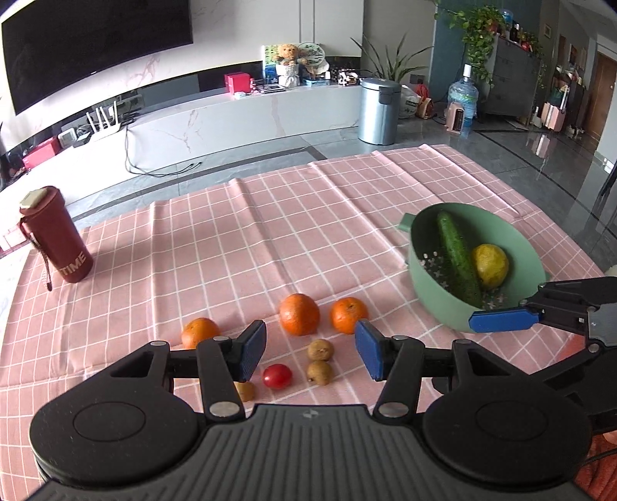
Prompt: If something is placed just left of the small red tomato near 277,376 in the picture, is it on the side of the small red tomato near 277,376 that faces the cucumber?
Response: No.

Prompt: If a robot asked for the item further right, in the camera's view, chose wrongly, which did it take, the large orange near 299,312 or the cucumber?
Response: The large orange.

